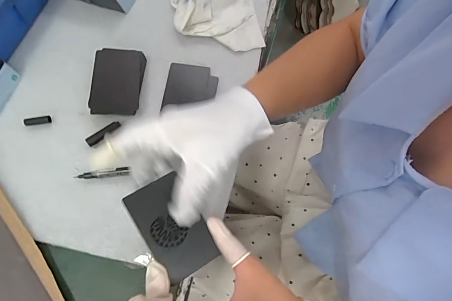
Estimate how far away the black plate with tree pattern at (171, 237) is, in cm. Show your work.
Edge pixels: (148, 184), (197, 270)
Actual span ≈ 8.7 cm
Span in the image = √((197 − 148)² + (270 − 184)²) = 99 px
Focal length ≈ 290 px
Depth = focal length × actual span ÷ span in the image = 290 × 8.7 ÷ 99 = 25.5 cm
